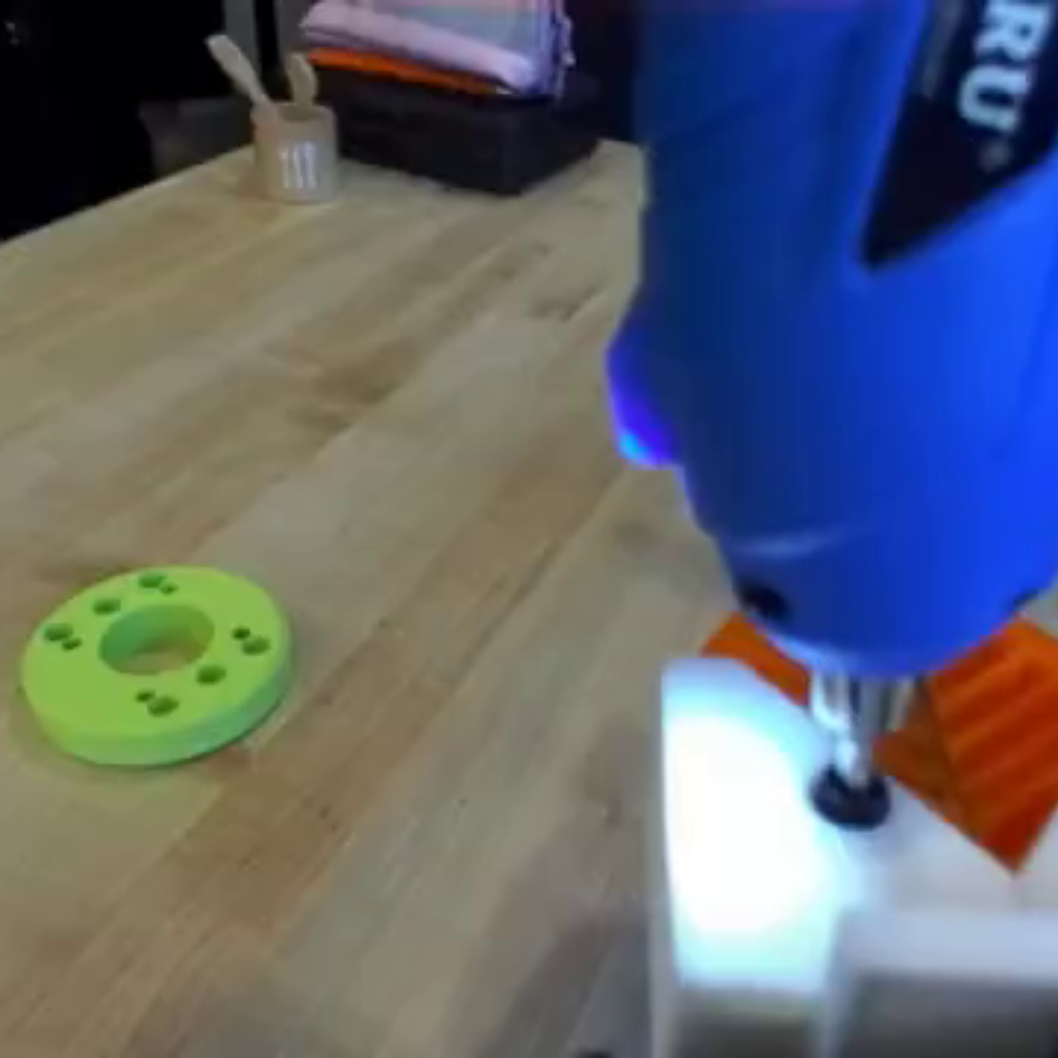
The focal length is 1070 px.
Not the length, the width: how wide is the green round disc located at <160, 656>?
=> The green round disc located at <160, 656>: about 3.5 inches.
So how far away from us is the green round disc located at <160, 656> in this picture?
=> Roughly 15.5 inches.
